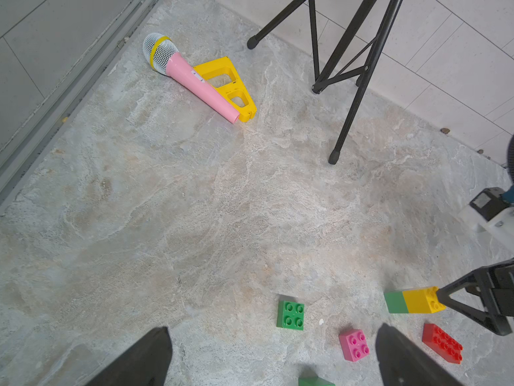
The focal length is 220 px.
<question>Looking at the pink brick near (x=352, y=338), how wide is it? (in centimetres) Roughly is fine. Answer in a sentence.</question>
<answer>The width across the pink brick near (x=352, y=338) works out to 4 centimetres.</answer>
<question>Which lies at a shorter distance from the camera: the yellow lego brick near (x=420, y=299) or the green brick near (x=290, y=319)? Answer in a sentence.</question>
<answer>Comparing how far the yellow lego brick near (x=420, y=299) and the green brick near (x=290, y=319) are from the camera, the nearer is the green brick.</answer>
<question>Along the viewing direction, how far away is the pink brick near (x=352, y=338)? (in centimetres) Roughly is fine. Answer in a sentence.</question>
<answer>The pink brick near (x=352, y=338) appears at a camera distance of 31 centimetres.</answer>
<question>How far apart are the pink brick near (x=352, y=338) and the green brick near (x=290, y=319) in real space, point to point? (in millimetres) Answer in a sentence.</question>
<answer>The 3D distance between the pink brick near (x=352, y=338) and the green brick near (x=290, y=319) comes to 98 millimetres.</answer>
